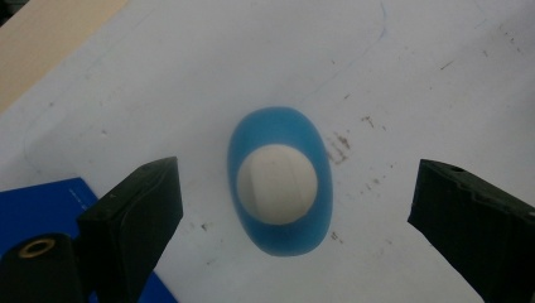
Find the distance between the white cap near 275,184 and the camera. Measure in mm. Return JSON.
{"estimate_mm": 109}
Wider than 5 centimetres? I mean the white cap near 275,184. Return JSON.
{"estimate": false}
